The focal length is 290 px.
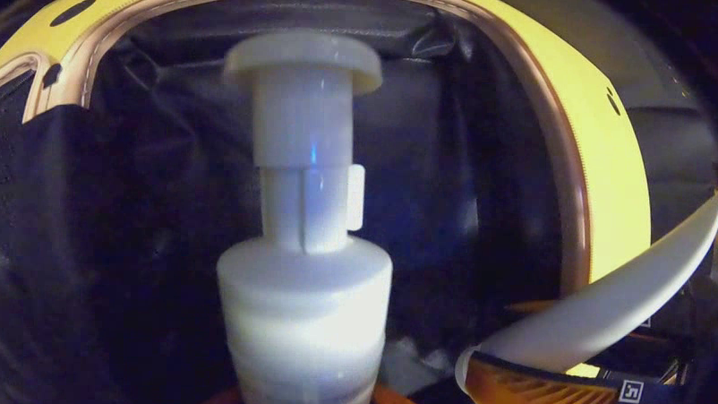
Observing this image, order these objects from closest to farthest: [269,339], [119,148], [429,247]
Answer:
[269,339], [119,148], [429,247]

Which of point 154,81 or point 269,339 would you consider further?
point 154,81

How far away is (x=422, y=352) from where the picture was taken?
0.548 ft

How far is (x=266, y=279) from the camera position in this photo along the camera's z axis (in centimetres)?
6.2

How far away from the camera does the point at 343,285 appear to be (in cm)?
6.4

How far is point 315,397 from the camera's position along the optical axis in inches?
2.52

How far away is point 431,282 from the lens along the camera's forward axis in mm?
174

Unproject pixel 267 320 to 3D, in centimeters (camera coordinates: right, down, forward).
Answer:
(-2.1, 3.1, 6.0)

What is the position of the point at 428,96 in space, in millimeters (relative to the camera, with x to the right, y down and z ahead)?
(48, -82, 181)

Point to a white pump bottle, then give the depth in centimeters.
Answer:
(305, 313), 6.0 centimeters

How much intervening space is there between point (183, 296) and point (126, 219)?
58mm

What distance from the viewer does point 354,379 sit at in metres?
0.07

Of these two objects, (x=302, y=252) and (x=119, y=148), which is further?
(x=119, y=148)

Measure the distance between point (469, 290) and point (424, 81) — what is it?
16.4 centimetres

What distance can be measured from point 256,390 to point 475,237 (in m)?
0.17

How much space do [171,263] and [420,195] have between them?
14.9 cm

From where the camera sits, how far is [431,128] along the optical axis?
0.591 ft

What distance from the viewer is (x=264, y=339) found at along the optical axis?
61mm
